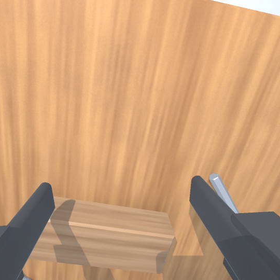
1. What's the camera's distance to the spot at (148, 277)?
The depth is 16.4 centimetres.
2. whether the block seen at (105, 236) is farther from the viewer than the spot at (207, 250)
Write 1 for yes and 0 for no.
0
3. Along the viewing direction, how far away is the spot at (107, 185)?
The spot at (107, 185) sits about 12.6 centimetres away.
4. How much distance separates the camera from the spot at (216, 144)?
The spot at (216, 144) sits about 12.4 centimetres away.
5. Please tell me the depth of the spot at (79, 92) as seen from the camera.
Maybe 10.3 centimetres.
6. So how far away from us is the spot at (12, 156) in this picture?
Maybe 11.1 centimetres.
